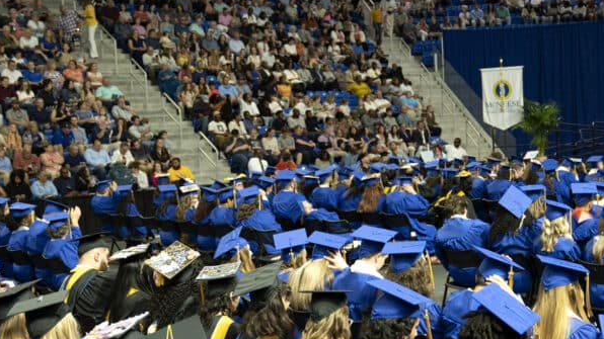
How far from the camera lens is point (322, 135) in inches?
672

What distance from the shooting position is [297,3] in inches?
904

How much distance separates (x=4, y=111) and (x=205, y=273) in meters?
10.9

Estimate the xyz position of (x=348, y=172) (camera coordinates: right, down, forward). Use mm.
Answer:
(720, 48, 12617)

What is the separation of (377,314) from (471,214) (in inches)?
190

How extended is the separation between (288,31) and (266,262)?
1492cm

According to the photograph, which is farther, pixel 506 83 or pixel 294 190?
pixel 506 83

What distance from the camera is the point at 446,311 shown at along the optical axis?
4.25m

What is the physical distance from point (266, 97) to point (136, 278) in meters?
12.7

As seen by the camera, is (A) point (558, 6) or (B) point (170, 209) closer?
(B) point (170, 209)

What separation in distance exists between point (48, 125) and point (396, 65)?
10018 mm

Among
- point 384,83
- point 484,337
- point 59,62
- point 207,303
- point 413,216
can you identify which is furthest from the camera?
point 384,83

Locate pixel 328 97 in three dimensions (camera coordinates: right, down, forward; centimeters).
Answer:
(63, -164, 1870)

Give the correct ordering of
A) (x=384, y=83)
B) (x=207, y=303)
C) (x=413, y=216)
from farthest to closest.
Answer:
(x=384, y=83), (x=413, y=216), (x=207, y=303)

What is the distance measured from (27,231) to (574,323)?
595 centimetres

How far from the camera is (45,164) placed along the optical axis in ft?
43.6

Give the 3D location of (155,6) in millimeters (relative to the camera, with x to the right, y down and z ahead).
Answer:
(-3519, -3939, 20214)

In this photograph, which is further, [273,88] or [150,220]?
[273,88]

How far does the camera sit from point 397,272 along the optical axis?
5.26 m

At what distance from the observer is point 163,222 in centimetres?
1000

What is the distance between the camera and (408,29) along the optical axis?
76.4ft

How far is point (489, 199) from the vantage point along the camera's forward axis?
392 inches

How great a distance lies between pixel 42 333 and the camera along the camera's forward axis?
3.62 metres
